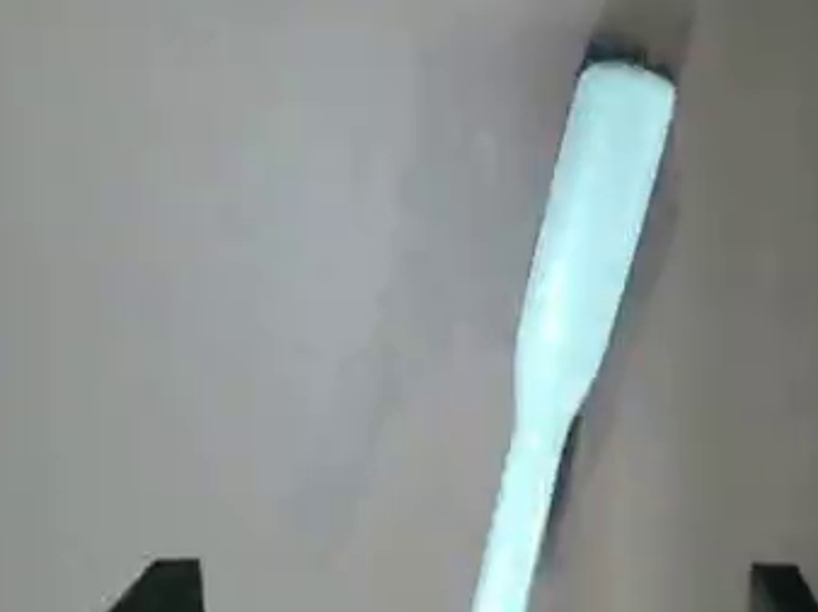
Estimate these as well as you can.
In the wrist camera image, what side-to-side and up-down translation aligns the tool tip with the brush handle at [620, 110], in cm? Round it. right: 4 centimeters, then up: 9 centimeters
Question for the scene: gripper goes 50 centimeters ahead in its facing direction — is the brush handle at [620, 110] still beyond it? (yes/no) no
